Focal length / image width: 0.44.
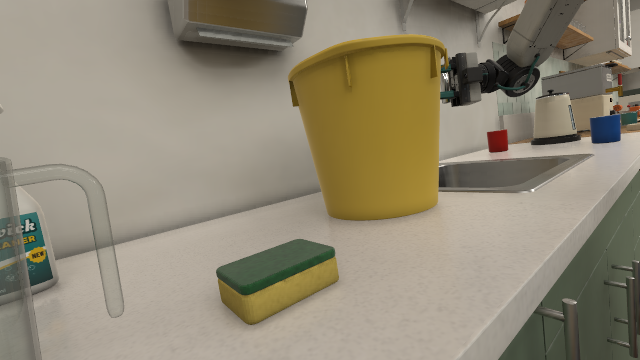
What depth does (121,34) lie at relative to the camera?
1.929 feet

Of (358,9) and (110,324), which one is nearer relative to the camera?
(110,324)

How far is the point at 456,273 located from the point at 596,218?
278mm

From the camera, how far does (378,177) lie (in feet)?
1.476

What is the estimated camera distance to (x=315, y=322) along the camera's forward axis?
0.213 metres

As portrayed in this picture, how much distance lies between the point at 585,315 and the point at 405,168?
41.9 centimetres

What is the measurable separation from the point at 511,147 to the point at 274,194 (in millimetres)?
1277

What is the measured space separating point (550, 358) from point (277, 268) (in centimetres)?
40.2

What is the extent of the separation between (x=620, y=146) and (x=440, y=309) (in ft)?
3.648

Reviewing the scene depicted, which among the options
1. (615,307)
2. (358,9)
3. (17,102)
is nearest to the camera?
(17,102)

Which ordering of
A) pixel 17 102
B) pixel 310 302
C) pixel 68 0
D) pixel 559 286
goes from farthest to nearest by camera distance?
pixel 68 0 > pixel 17 102 > pixel 559 286 > pixel 310 302

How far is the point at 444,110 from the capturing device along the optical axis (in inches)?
52.83

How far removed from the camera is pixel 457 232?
0.358 meters

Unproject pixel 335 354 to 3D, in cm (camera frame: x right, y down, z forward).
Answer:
(0.9, 10.5, 17.7)

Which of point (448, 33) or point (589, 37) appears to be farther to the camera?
point (589, 37)

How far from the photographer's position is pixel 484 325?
0.601 feet

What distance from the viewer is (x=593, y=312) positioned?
0.546 m

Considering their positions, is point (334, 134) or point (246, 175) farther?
point (246, 175)

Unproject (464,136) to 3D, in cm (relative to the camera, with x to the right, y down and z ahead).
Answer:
(71.7, -21.6, 145.5)

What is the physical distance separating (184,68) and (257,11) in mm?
206

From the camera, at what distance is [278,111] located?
80.7 cm

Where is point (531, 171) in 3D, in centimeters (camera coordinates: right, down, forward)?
(65.7, -2.6, 91.1)

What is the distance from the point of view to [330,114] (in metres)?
0.452
